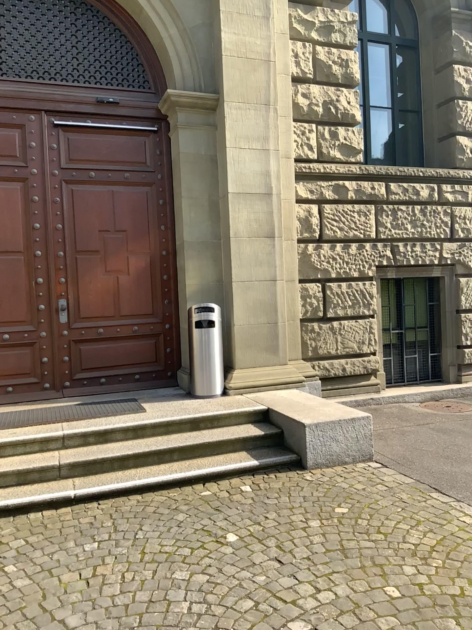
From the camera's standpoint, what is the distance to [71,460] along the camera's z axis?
174 inches

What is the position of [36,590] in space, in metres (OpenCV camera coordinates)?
(-1.06, 1.51, 2.81)

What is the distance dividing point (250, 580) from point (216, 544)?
1.50ft

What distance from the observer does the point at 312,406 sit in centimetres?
497

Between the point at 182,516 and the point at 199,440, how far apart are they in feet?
3.92

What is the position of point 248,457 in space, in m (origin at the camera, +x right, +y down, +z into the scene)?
(0.12, 1.31, 4.59)

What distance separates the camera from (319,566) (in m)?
2.93

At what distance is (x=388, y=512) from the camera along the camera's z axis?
3.58m

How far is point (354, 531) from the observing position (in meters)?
3.31

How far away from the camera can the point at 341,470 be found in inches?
177

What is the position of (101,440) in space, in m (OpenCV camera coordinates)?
(-1.21, 1.19, 4.73)

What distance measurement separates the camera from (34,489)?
3996 mm

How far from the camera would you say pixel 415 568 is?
2.85 meters

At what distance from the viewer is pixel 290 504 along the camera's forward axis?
377cm

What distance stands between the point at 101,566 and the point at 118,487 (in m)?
1.04
